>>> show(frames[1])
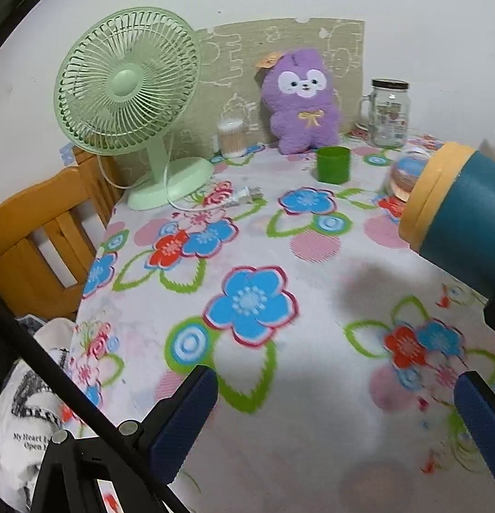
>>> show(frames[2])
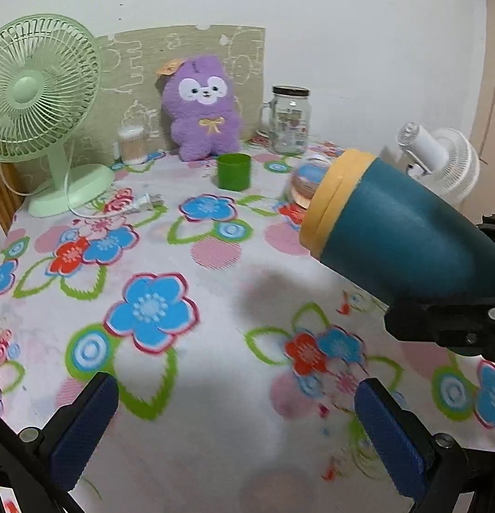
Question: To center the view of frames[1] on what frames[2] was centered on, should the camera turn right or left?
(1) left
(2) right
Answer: 2

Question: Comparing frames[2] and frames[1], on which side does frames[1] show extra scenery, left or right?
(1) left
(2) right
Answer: 1

